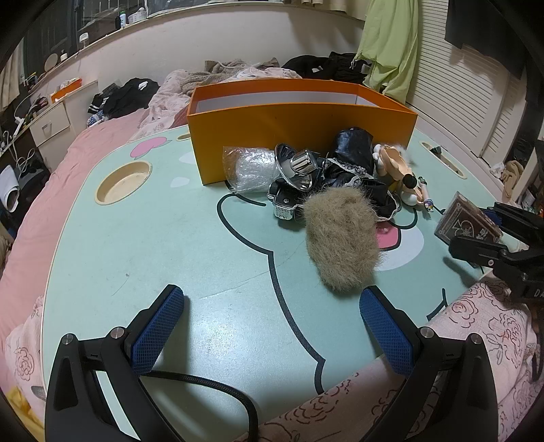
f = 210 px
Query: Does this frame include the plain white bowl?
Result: No
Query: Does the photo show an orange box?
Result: Yes
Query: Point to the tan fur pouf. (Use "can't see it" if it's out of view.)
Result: x=341, y=238
